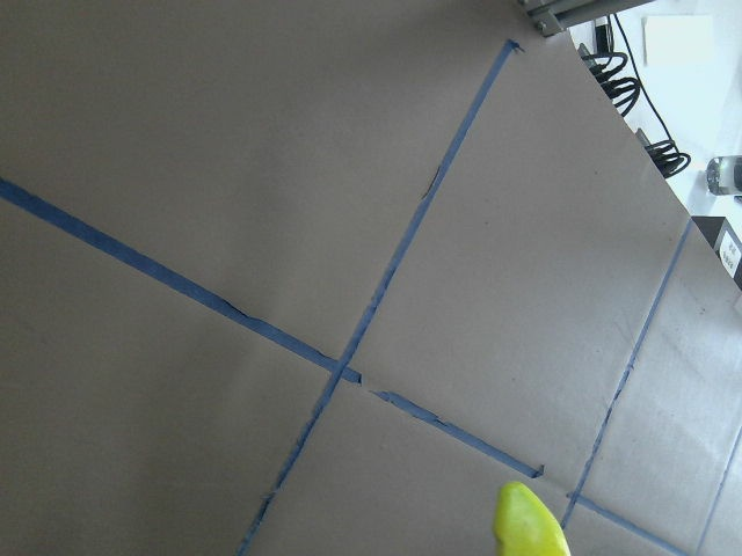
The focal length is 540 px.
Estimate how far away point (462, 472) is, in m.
0.525
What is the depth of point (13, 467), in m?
0.312
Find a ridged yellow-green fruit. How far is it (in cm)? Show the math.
Position in the image: (526, 529)
Endpoints: (494, 518), (555, 518)
Size in pixels = 555 - 494 = 61 px
Real size ≈ 2.8 cm
Depth = focal length × real size / size in pixels = 540 × 2.8 / 61 = 24.8 cm
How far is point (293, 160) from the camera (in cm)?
39.0
